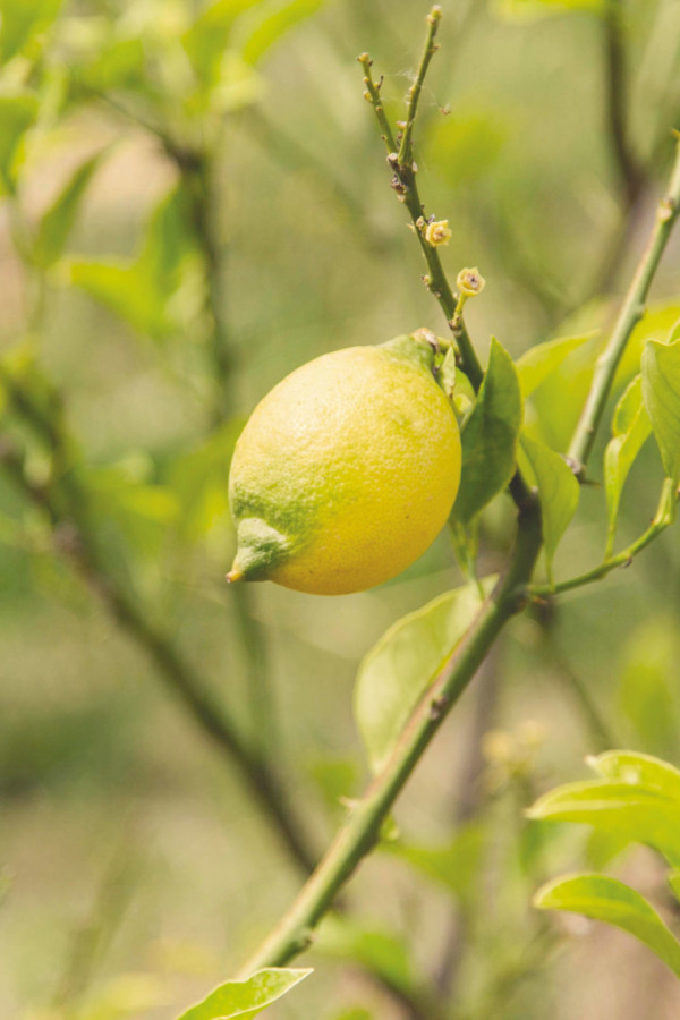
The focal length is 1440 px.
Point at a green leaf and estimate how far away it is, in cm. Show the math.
Pixel: (408, 666)
Endpoints: (363, 739), (487, 578)
Size in pixels = √((487 - 363)² + (739 - 578)²) = 203 px
Actual size ≈ 6.4 cm
Depth = focal length · actual size / size in pixels = 1440 · 6.4 / 203 = 45.4 cm
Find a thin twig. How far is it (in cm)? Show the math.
Pixel: (416, 205)
Endpoints: (368, 56), (477, 389)
Size in pixels = √((477 - 368)² + (389 - 56)²) = 350 px
Actual size ≈ 8.8 cm
Depth = focal length · actual size / size in pixels = 1440 · 8.8 / 350 = 36.2 cm
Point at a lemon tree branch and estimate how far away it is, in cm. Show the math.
Pixel: (402, 755)
Endpoints: (249, 972), (538, 507)
Size in pixels = √((538 - 249)² + (972 - 507)²) = 547 px
Actual size ≈ 15.9 cm
Depth = focal length · actual size / size in pixels = 1440 · 15.9 / 547 = 41.9 cm
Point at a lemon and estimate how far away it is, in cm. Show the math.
Pixel: (346, 469)
Endpoints: (271, 578), (430, 345)
Size in pixels = √((430 - 271)² + (578 - 345)²) = 282 px
Actual size ≈ 7.4 cm
Depth = focal length · actual size / size in pixels = 1440 · 7.4 / 282 = 37.8 cm
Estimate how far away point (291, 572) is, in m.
0.39
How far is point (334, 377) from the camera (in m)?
0.38
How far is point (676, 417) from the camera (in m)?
0.38
